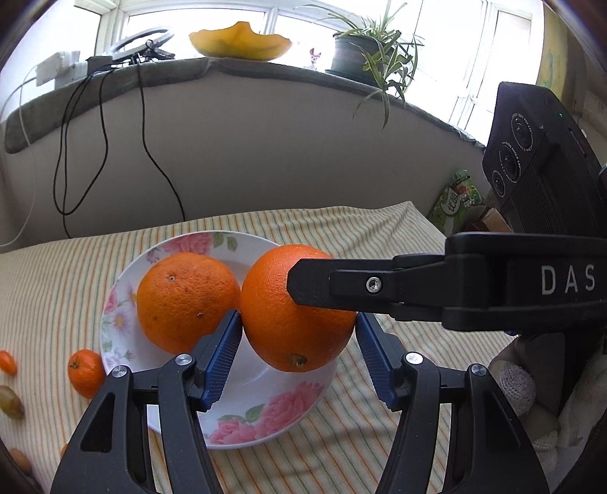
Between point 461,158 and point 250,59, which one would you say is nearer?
point 250,59

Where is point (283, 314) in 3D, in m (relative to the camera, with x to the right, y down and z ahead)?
(-0.007, 0.028, 0.098)

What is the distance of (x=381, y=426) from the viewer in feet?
0.433

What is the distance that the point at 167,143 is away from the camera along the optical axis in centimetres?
29.4

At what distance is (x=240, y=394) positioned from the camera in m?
0.132

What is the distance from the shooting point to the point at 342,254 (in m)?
0.267

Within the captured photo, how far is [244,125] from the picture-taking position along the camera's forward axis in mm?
329

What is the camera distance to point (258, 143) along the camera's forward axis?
0.362 m

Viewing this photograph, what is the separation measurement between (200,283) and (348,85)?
41.0 centimetres

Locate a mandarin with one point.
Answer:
[85, 372]

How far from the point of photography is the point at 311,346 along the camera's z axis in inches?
3.88

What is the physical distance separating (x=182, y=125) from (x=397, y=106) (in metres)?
0.419

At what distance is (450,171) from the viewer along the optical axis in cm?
59.6

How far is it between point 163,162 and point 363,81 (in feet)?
1.330

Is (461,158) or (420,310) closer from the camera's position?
(420,310)

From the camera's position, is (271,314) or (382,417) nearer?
(271,314)

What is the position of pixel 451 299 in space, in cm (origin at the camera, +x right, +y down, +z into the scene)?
(3.6, 1.1, 4.5)

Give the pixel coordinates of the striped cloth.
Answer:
(57, 296)

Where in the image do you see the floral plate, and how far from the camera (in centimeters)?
[266,418], 11.3 centimeters
